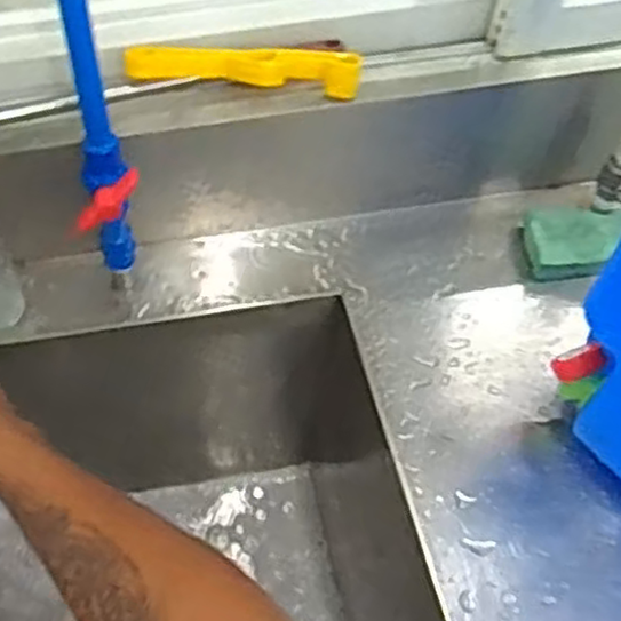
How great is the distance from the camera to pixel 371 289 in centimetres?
77.9

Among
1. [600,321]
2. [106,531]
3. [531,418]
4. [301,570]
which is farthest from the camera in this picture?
[301,570]

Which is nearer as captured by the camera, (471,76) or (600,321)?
(600,321)

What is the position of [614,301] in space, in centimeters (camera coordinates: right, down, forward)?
(20.2, -0.6, 59.4)

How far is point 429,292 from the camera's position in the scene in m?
0.792

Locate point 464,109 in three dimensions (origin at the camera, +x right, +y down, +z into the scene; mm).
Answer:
(136, -184, 781)

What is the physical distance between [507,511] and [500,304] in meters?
0.211

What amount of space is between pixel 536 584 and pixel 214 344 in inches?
21.60

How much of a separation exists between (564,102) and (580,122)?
0.035 meters

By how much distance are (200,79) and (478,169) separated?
29.7cm

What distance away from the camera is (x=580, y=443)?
689 mm

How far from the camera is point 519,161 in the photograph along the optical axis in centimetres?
84.4

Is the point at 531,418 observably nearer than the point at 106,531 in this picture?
No

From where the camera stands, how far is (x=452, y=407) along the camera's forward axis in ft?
2.358

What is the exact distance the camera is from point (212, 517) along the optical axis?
1025mm

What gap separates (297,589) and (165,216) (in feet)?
1.639

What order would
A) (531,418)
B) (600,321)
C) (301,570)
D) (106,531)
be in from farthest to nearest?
(301,570), (531,418), (600,321), (106,531)

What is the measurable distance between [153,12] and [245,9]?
0.086 metres

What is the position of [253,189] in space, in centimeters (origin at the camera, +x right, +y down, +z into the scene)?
(-5.7, -11.4, 76.9)

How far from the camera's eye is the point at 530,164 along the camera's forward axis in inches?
33.43

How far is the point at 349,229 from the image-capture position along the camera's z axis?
2.684ft

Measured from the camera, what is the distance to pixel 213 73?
2.303 feet
